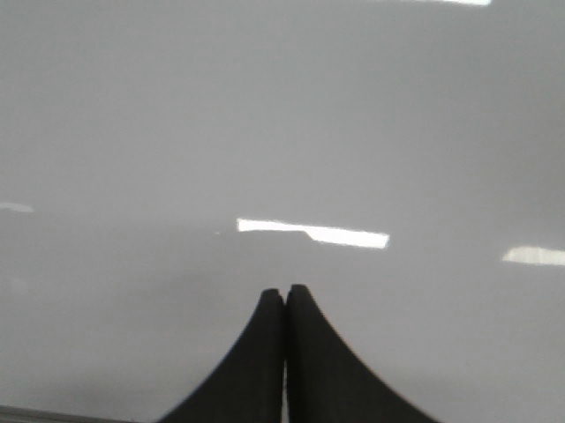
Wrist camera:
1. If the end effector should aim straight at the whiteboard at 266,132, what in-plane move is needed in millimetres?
8 millimetres left, then 34 millimetres up.
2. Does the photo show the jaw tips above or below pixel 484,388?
Above.
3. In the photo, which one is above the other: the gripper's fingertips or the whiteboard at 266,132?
The whiteboard at 266,132.
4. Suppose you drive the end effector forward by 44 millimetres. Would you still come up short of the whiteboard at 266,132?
Yep.
